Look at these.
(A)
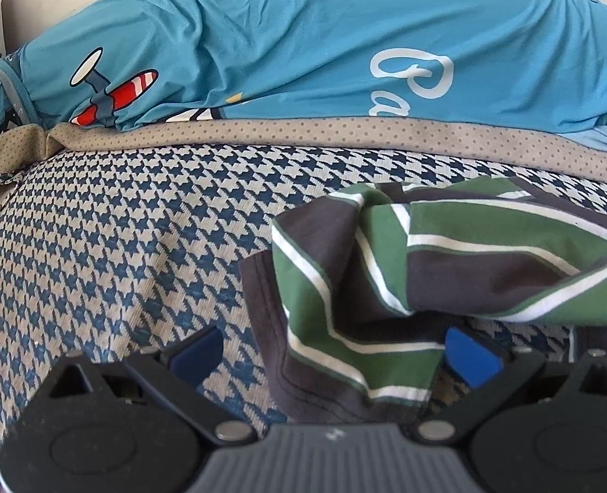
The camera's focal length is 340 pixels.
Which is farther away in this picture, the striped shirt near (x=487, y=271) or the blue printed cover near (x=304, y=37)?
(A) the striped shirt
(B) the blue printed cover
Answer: B
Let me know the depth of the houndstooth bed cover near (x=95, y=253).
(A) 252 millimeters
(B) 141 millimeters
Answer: A
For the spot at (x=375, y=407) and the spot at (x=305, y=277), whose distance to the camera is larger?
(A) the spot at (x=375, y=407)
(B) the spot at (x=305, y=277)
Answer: B
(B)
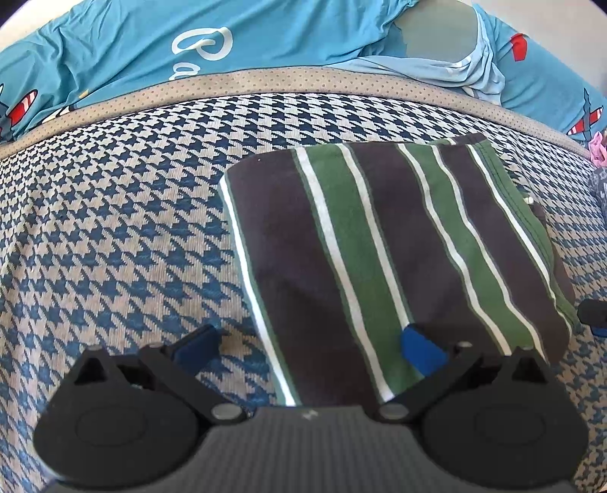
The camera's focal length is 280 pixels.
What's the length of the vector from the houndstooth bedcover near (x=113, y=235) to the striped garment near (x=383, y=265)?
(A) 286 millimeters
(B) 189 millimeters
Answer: B
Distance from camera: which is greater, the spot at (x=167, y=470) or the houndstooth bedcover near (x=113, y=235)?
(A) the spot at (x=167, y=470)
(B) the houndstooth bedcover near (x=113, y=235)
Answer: B
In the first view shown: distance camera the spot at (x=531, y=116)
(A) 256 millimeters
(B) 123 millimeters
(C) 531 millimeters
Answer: A
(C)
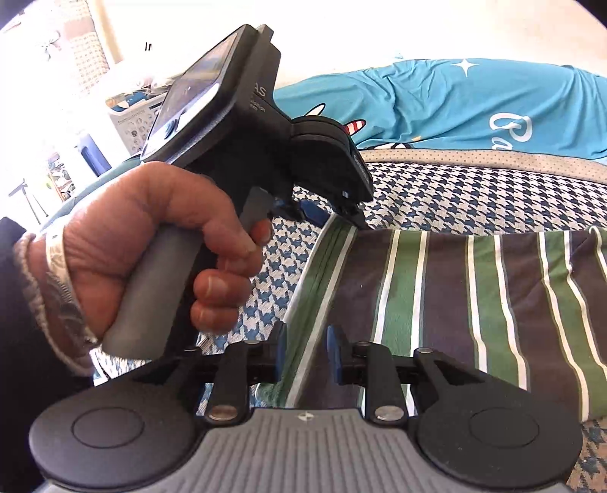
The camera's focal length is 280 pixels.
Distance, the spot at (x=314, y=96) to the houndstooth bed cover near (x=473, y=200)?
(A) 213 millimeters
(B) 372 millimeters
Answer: B
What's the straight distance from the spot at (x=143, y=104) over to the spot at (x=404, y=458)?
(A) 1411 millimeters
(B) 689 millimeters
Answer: B
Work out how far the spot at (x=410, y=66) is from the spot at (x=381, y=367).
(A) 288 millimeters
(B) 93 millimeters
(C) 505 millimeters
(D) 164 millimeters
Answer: C
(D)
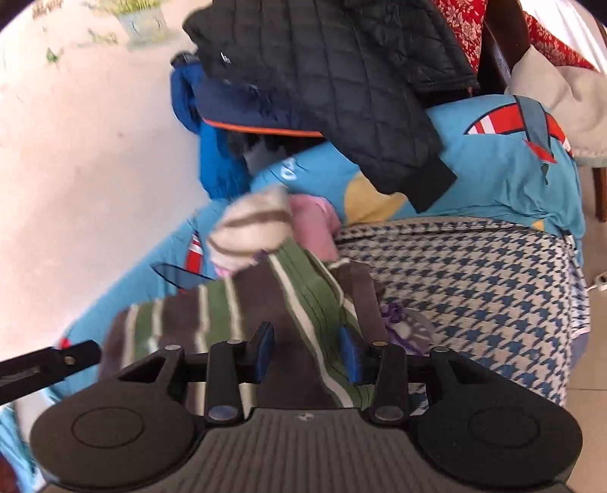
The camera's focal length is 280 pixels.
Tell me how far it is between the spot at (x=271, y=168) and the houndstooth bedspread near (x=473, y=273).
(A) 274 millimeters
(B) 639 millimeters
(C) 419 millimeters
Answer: C
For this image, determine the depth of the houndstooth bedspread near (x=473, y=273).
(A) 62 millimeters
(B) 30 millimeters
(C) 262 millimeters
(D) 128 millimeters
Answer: C
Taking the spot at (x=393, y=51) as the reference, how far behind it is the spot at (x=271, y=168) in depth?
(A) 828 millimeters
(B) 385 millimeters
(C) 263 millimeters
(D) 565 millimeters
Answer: C
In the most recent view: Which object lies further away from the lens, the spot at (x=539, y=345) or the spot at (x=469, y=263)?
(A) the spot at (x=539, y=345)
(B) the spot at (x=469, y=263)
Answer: B
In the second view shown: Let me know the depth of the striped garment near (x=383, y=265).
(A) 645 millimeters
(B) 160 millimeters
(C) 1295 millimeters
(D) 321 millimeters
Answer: B
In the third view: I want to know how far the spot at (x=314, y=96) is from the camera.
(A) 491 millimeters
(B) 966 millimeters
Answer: A
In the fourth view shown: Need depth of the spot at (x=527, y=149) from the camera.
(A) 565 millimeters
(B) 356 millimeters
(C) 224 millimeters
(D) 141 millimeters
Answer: C
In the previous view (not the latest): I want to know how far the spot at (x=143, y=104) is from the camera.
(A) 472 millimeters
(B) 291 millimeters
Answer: A
